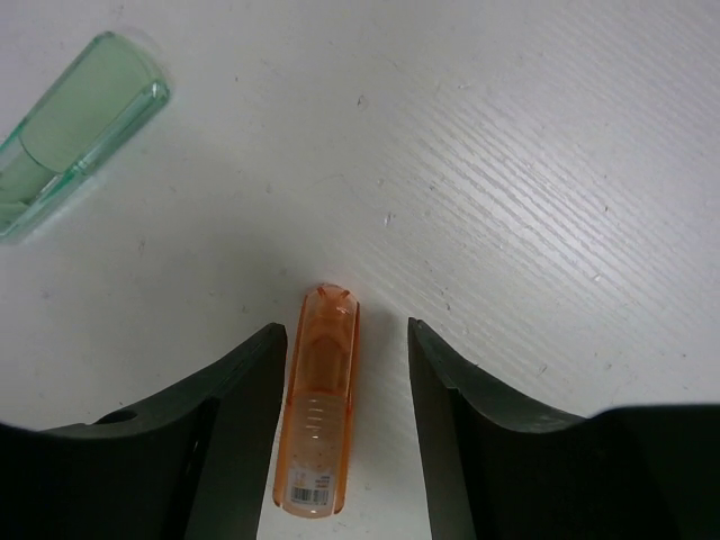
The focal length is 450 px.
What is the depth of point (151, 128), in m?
0.151
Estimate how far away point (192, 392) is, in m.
0.087
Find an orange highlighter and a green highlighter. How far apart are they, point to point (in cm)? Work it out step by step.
Orange highlighter: pixel (311, 473), depth ≈ 15.2 cm
Green highlighter: pixel (110, 90), depth ≈ 13.7 cm
Offset in the image plane ≈ 13.9 cm
Depth offset = 15.2 - 13.7 = 1.5 cm
Distance = √(offset in the image plane² + depth offset²) = √(13.9² + 1.5²) = 14.0 cm
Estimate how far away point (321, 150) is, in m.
0.153
